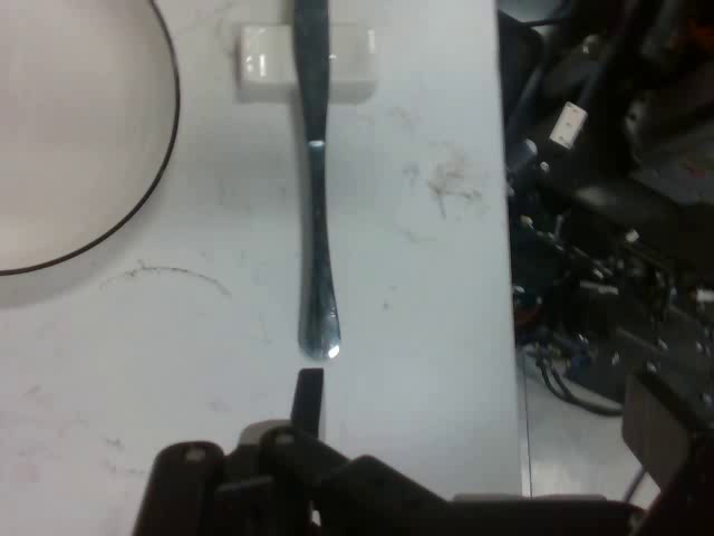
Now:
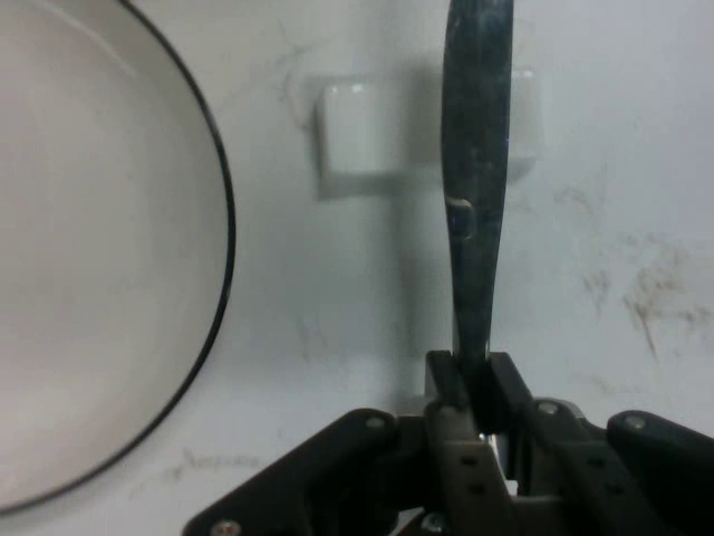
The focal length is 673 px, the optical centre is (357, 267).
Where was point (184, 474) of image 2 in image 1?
[138, 275]
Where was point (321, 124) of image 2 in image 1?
[240, 52]
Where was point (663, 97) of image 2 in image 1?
[458, 56]
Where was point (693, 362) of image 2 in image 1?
[468, 224]
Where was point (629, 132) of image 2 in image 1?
[436, 76]
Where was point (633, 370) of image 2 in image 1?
[431, 226]
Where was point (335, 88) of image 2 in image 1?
[248, 29]
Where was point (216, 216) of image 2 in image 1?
[168, 105]
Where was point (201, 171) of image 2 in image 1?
[160, 75]
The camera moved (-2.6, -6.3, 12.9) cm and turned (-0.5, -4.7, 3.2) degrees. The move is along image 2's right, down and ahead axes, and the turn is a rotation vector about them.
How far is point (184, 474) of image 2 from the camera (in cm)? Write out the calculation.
Same point in image 1: (138, 275)
Lens distortion: small
With the camera's turn undone = (138, 275) rotated by (0.5, 4.7, -3.2) degrees = (198, 279)
Disparity in y = 279 - 474 = -195 px
Pixels from centre = 279 - 267 = 12 px
Depth = (focal length · move down - pixels from centre · move ahead) / disparity = (673 · (-6.3) - 12 · 12.9) / (-195) = (-4239.9 - 154.8) / (-195) = -4394.7 / (-195) = 22.5 cm
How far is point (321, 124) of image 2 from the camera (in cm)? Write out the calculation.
Same point in image 1: (240, 52)
Lens distortion: small
With the camera's turn undone = (240, 52) rotated by (0.5, 4.7, -3.2) degrees = (284, 53)
Disparity in y = 53 - 124 = -71 px
Pixels from centre = 53 - 267 = -214 px
Depth = (focal length · move down - pixels from centre · move ahead) / disparity = (673 · (-6.3) - (-214) · 12.9) / (-71) = (-4239.9 - (-2760.6)) / (-71) = -1479.3 / (-71) = 20.8 cm
